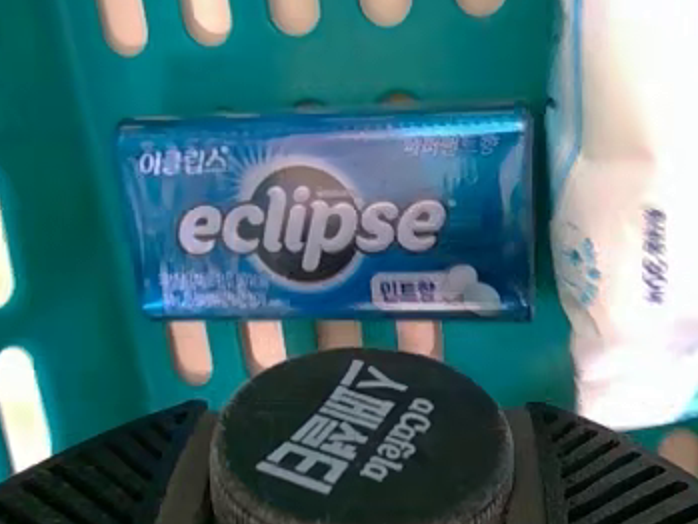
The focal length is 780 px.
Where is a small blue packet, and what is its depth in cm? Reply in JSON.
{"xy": [371, 211], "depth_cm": 13.9}
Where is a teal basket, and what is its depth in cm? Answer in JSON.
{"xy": [55, 89], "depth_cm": 15.4}
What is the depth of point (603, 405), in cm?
13.8
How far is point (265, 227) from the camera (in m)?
0.14
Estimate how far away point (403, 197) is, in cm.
13.8
